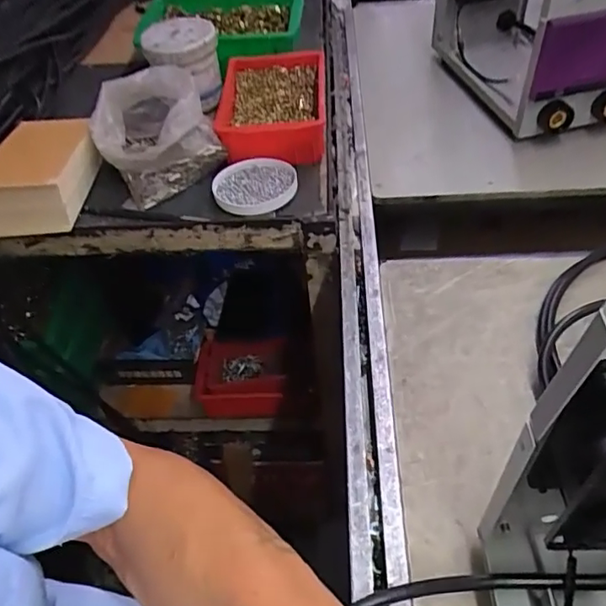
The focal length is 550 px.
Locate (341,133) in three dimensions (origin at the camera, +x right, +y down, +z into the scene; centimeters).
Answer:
(5.1, -22.5, 72.8)

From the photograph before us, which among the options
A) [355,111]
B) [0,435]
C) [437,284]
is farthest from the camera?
[355,111]

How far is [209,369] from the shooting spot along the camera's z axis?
36.08 inches

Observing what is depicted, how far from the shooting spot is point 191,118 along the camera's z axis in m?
0.625

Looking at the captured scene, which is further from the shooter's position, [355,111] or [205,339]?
[205,339]

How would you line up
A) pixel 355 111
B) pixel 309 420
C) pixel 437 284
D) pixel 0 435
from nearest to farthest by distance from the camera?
1. pixel 0 435
2. pixel 437 284
3. pixel 355 111
4. pixel 309 420

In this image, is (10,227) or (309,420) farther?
(309,420)

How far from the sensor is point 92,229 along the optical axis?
0.609m

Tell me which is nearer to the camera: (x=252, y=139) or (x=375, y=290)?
(x=375, y=290)

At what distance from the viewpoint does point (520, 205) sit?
2.217 feet

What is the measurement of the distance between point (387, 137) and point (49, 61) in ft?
1.651

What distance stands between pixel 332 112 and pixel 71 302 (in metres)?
0.526

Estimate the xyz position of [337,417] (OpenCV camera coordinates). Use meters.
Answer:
(0.056, 0.183, 0.880)

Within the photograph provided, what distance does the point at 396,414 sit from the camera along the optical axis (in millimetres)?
454

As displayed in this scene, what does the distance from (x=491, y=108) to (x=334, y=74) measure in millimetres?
249

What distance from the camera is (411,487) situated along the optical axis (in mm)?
413

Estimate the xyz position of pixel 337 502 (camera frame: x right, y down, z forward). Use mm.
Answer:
(65, 368, 1017)

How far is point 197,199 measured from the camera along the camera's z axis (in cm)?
64.0

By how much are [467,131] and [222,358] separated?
1.708 feet

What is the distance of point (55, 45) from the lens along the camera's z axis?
0.786 m

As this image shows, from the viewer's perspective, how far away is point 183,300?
1002mm

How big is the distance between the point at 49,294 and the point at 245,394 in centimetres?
36.3

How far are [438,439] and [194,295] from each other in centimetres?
66.9
